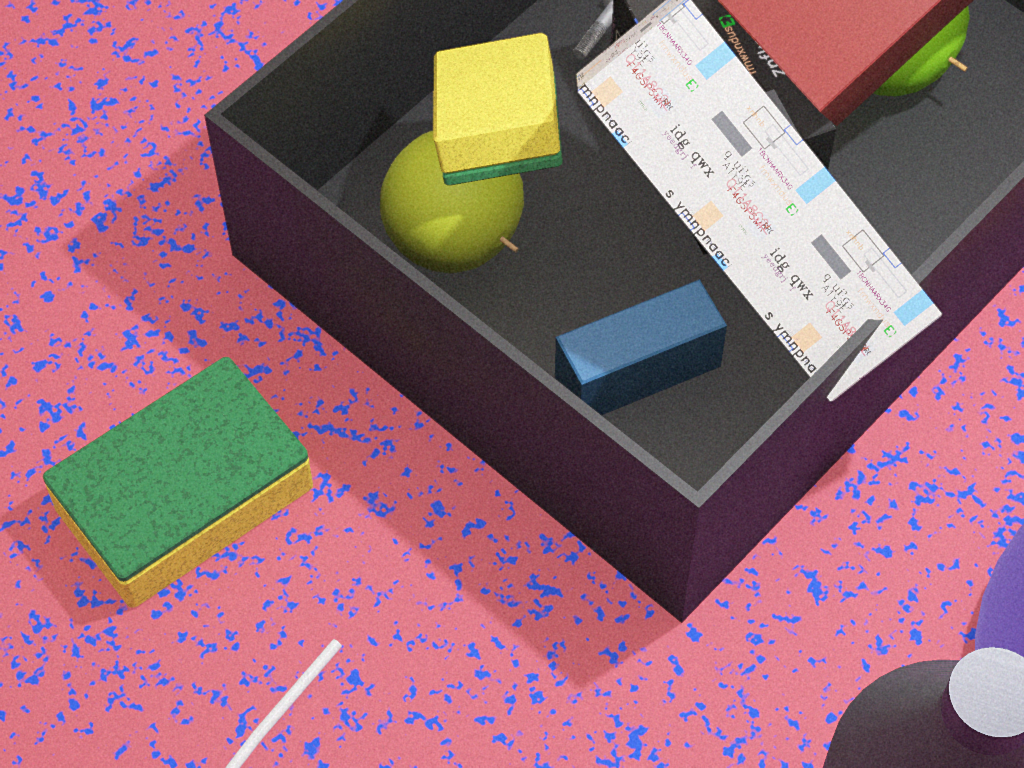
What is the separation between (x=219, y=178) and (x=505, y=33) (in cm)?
20.7

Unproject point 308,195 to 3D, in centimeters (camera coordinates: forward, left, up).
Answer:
(104.8, 9.2, 8.5)

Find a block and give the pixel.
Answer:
(642, 349)

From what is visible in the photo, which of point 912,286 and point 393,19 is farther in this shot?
point 393,19

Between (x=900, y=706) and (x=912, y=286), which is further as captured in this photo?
(x=912, y=286)

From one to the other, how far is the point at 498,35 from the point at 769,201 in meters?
0.284

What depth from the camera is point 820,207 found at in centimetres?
100.5

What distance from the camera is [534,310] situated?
1.154 meters

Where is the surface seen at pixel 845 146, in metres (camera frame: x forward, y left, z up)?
(1.203, -0.173, 0.123)

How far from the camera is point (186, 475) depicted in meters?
1.072

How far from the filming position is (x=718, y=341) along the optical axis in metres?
1.113

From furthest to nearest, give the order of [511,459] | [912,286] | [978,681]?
[511,459], [912,286], [978,681]

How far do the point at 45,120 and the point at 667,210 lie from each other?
330 mm

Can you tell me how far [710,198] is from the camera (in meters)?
1.005

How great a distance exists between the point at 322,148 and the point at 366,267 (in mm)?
134

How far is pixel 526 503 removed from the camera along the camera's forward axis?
43.49 inches

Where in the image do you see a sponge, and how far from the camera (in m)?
[496,110], 1.079 m

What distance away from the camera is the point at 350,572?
1087 millimetres

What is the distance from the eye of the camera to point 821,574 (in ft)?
3.562
